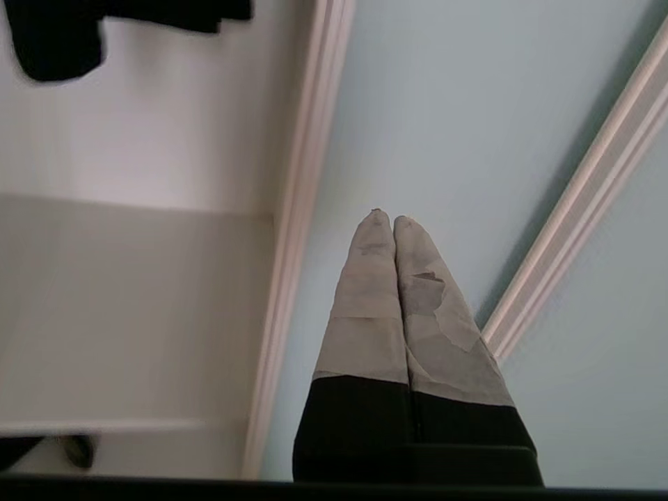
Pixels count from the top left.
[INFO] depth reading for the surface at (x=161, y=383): 60.8 centimetres
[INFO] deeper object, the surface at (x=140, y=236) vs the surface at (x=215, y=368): the surface at (x=140, y=236)
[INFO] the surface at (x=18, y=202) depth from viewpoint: 77.5 centimetres
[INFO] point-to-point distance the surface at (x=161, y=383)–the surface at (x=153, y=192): 34.0 centimetres
